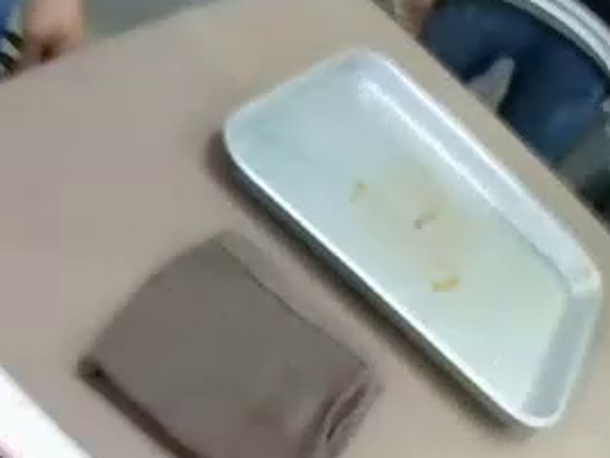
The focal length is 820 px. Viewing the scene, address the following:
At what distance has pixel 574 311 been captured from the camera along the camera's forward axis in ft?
2.557

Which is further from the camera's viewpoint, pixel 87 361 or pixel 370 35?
pixel 370 35

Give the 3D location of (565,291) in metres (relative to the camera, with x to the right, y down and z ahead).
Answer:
(0.263, 0.059, 0.804)

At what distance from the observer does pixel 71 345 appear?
47.6 centimetres

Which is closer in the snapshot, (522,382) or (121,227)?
(121,227)

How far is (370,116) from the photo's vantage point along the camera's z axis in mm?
815

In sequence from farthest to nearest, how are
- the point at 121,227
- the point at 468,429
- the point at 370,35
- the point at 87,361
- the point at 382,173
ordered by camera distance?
the point at 370,35 → the point at 382,173 → the point at 468,429 → the point at 121,227 → the point at 87,361

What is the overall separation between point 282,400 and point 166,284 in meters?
0.107

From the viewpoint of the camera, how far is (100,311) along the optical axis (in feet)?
1.650

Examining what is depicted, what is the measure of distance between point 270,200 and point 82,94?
169 mm

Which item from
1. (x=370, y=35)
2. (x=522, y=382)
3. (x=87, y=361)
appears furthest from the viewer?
(x=370, y=35)

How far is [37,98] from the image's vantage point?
59.3 centimetres

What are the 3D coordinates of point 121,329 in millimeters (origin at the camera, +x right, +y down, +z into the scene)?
(-111, 60, 489)

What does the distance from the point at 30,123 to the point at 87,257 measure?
121 mm

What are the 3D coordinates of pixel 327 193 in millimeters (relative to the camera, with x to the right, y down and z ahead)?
(19, -30, 696)

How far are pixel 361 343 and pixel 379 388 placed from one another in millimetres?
41

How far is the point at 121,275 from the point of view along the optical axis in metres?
0.530

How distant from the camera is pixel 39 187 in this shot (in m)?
0.541

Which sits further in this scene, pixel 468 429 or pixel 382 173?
pixel 382 173

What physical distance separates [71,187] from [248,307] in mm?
148

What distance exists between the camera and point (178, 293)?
1.743 ft

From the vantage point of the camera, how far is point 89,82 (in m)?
0.632

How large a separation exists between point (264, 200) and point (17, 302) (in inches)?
8.80
